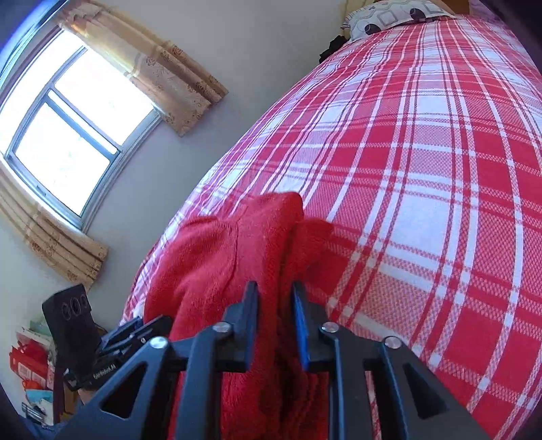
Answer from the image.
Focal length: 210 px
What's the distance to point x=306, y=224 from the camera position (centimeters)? ~13.6 centimeters.
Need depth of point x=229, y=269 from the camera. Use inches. ~5.5 inches.
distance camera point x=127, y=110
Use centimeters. ~94.2 centimeters.
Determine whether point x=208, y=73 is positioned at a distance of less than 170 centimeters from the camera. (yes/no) Yes.
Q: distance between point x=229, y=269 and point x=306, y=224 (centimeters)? ~6.0 centimeters.
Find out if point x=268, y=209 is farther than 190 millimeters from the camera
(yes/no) No.
